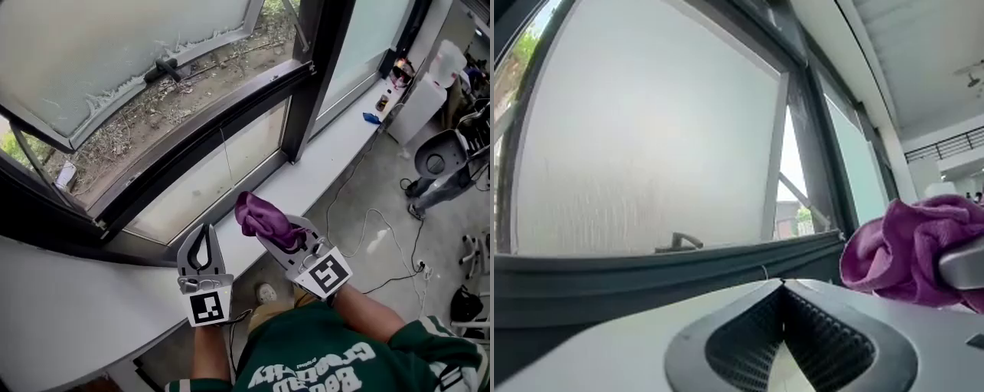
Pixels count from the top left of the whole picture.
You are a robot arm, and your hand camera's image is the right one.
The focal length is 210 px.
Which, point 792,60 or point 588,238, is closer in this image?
point 588,238

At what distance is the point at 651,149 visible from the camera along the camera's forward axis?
501mm

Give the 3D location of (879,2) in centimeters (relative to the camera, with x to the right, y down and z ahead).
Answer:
(112.7, -167.2, 107.6)

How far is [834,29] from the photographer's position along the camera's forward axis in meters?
1.196

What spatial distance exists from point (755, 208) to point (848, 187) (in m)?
0.346

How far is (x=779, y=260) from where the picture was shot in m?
0.361

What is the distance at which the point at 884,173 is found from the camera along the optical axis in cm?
198.3

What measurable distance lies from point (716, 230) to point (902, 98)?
11.254 feet

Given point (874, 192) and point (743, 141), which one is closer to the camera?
point (743, 141)

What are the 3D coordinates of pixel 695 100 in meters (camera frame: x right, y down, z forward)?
(-0.132, -0.271, 0.571)

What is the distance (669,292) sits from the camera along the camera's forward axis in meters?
0.223

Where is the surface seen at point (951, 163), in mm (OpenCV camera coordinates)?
(3849, -527, 2578)

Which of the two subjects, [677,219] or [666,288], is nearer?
[666,288]

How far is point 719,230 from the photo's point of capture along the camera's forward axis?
63.9cm

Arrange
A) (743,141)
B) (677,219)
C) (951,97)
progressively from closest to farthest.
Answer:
(677,219)
(743,141)
(951,97)

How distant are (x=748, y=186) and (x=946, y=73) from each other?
3.369 m

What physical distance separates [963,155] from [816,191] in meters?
4.186

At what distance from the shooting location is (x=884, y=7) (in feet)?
3.668

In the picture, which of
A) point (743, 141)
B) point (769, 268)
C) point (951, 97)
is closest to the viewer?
point (769, 268)

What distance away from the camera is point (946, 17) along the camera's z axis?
0.981 meters

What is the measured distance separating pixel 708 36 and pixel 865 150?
1.772 m

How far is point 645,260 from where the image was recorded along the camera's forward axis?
0.703ft

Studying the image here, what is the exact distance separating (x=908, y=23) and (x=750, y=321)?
260.0 centimetres
